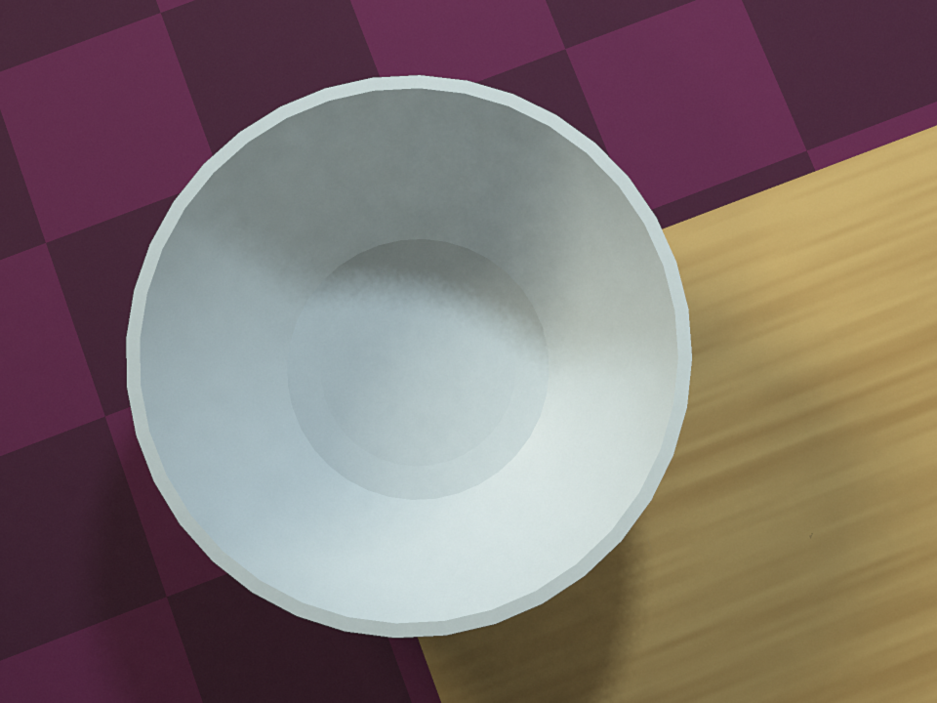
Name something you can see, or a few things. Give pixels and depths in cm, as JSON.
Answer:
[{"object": "bowl", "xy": [408, 356], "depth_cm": 29.9}]

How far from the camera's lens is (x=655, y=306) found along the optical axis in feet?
0.880

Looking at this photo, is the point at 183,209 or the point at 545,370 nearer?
the point at 183,209

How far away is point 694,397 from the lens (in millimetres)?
300

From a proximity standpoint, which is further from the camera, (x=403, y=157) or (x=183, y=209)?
(x=403, y=157)

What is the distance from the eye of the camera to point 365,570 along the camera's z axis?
0.898 ft

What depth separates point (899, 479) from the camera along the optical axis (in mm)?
297

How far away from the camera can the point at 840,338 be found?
0.302 meters

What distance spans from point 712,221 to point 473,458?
0.087 metres

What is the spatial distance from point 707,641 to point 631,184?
0.115m

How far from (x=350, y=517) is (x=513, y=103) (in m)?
0.105

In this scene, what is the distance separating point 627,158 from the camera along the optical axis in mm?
309

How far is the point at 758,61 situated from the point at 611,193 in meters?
0.074

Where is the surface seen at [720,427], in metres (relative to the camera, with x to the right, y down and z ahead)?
(0.064, 0.019, 0.299)

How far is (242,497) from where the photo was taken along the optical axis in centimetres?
27.5

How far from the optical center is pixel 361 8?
12.41 inches

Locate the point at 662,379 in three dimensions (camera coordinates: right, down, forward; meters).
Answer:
(0.043, 0.006, 0.265)

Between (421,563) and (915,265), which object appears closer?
(421,563)
